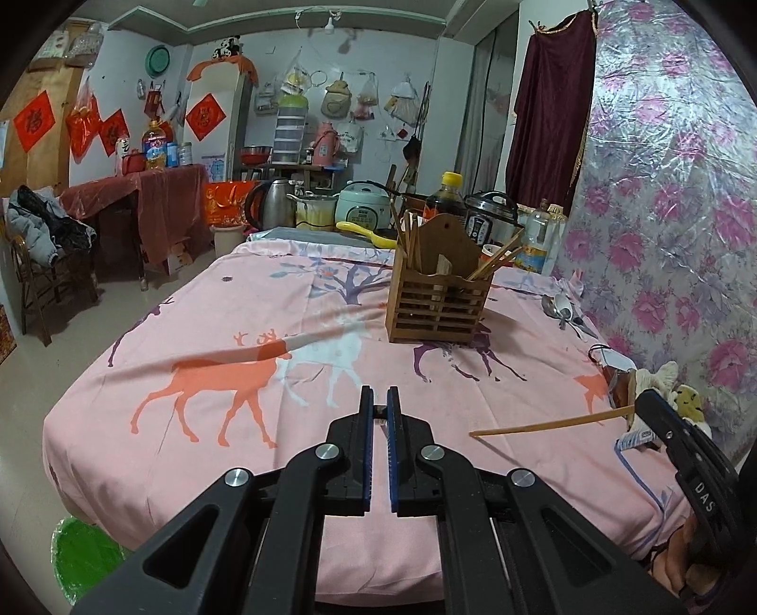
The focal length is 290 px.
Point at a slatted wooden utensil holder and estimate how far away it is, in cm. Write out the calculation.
Pixel: (432, 306)
Edge pixels: (432, 340), (451, 216)
Size in pixels = sqrt((451 - 432)^2 + (340 - 216)^2) = 125 px
Physical size: about 20.1 cm
Distance = focal length * physical size / size in pixels = 290 * 20.1 / 125 = 46.6 cm
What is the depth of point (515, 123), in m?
1.023
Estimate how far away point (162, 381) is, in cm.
28.1
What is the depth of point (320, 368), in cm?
36.9
